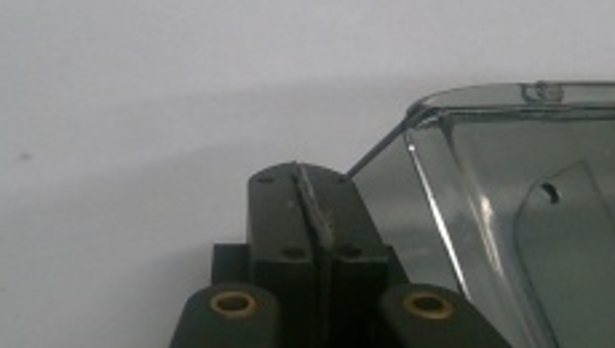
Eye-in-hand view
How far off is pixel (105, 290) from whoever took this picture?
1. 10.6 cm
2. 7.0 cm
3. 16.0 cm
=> 1
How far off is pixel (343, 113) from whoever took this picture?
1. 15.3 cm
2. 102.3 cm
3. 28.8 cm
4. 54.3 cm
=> 1
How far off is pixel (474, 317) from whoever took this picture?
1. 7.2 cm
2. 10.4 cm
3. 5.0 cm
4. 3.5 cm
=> 1
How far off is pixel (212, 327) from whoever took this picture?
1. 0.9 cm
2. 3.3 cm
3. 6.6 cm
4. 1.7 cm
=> 3
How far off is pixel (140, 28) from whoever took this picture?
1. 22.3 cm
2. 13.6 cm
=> 2
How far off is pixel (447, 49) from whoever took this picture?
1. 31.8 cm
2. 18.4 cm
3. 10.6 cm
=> 2
